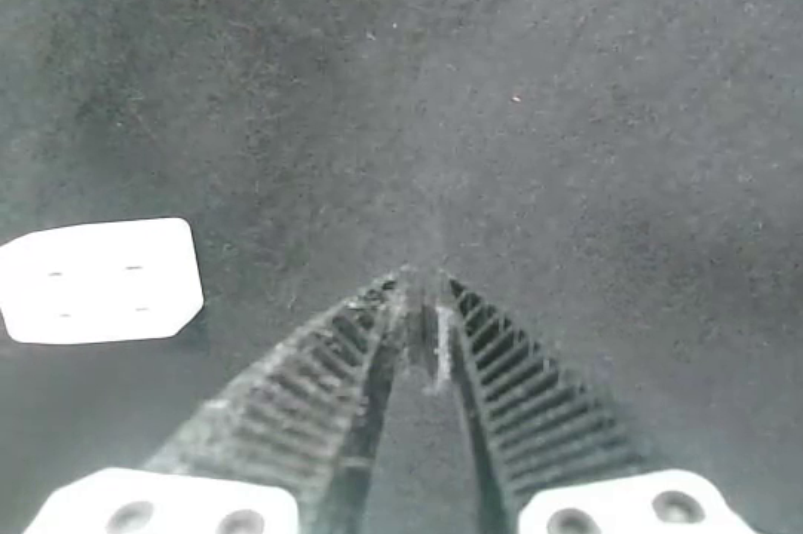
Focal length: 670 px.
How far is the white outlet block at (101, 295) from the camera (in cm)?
21.2
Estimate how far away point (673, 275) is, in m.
0.198
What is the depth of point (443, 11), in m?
0.182
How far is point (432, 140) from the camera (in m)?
0.190
